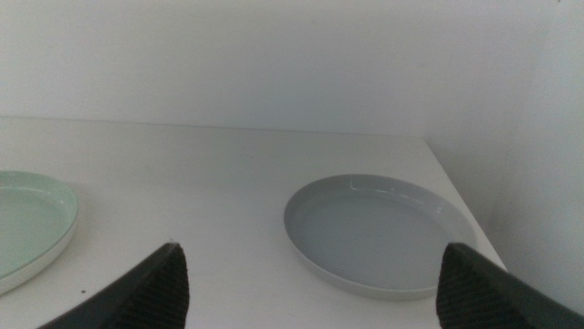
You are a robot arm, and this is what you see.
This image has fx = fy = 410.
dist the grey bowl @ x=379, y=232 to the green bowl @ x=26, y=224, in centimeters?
Around 33.7 cm
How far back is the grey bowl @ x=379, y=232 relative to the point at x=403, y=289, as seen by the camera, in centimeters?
Around 6.5 cm
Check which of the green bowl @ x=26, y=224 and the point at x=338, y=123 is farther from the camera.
The point at x=338, y=123
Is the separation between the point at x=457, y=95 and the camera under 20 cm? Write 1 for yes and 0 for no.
0
